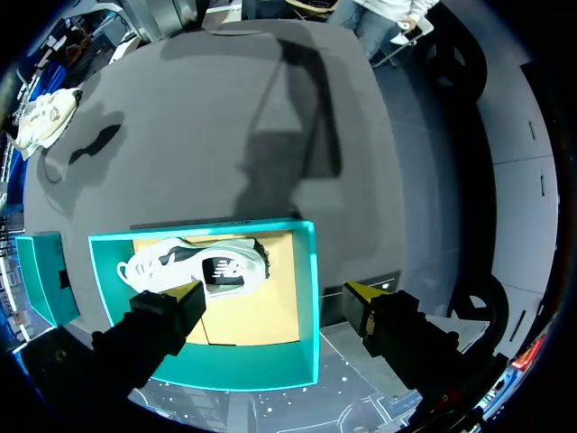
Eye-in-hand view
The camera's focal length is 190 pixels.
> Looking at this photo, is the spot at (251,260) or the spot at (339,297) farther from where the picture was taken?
Farther: the spot at (339,297)
